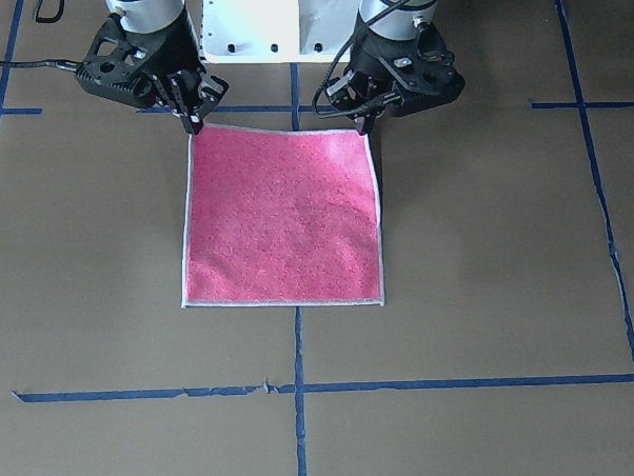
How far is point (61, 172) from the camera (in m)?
0.934
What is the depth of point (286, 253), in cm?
89.5
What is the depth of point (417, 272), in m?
0.898
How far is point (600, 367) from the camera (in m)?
0.860
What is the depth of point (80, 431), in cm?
80.6
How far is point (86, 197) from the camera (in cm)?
92.3
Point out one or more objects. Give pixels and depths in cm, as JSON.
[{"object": "pink towel", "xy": [273, 218], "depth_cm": 91.8}]
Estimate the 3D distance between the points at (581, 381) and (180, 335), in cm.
47.3
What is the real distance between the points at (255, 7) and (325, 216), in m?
0.353
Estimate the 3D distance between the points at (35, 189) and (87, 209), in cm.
7.3
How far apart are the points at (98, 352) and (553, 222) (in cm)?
58.5
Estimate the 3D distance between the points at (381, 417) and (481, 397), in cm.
12.0
